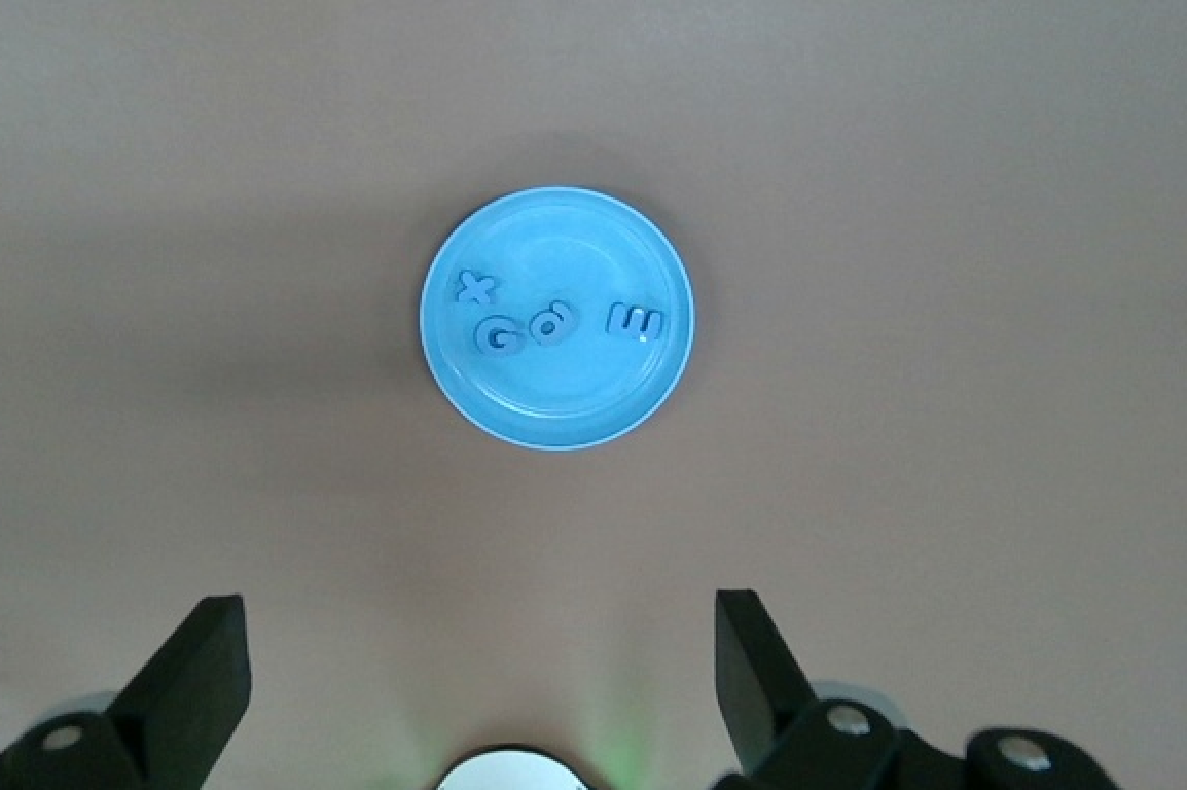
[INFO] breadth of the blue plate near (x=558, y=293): 20 cm
